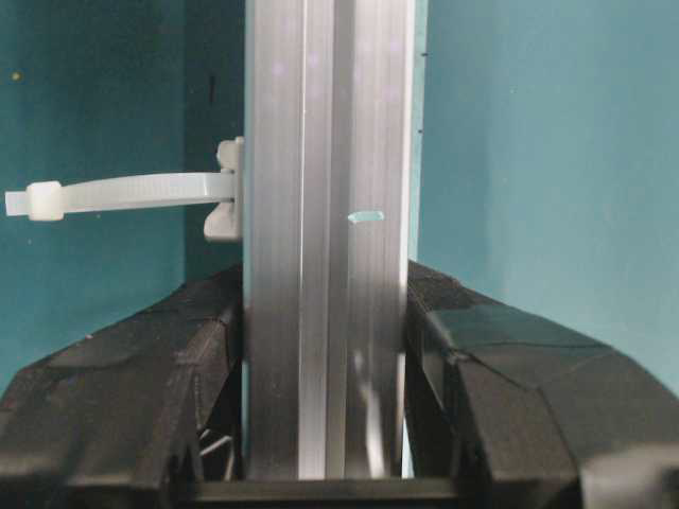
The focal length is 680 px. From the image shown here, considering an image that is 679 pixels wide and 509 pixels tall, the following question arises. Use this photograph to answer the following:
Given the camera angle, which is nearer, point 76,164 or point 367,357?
point 367,357

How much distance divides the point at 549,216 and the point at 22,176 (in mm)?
127

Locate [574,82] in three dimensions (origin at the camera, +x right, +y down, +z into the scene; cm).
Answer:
(5.8, -4.0, 15.8)

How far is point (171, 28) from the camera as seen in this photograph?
0.157 meters

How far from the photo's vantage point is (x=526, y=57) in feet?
0.516

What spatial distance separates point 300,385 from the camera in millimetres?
113

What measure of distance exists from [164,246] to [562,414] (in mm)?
117

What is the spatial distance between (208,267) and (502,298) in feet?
0.242

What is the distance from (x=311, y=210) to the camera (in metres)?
0.111

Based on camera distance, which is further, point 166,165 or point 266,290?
point 166,165

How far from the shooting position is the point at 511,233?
0.541 feet

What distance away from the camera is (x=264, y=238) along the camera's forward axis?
111 mm

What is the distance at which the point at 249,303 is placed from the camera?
11.2cm

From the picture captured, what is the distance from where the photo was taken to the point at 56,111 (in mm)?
159

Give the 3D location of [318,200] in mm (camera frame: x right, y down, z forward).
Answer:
(-1, -8, 111)

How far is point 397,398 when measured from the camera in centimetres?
11.4

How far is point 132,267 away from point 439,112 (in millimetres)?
84

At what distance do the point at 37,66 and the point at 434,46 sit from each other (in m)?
0.093

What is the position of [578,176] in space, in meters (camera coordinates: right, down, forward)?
(0.061, -0.018, 0.162)

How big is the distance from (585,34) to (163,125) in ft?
0.331
